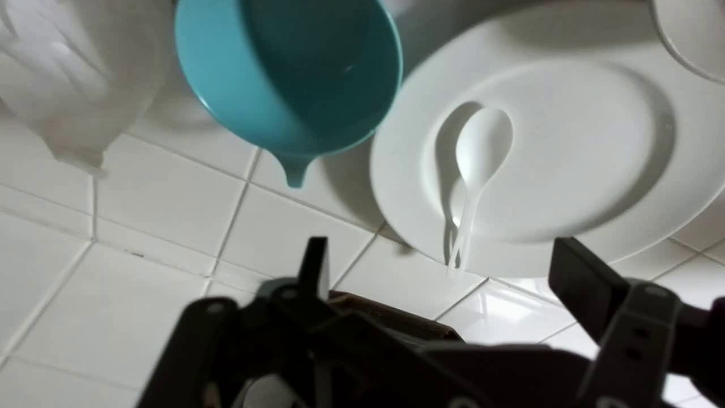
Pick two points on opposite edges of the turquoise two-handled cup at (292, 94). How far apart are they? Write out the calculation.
Real span ≈ 9.1 cm
Opposite edges: (195, 94), (395, 94)
Span in pixels = 395 - 195 = 200 px
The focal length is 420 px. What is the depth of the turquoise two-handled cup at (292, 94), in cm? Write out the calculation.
Distance from the camera = focal length · real span / span in pixels = 420 · 9.1 / 200 = 19.1 cm
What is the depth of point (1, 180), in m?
0.340
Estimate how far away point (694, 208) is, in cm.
25.8
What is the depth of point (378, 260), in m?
0.364
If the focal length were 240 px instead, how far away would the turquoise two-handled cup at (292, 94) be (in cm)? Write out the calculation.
Distance from the camera = focal length · real span / span in pixels = 240 · 9.1 / 200 = 10.9 cm
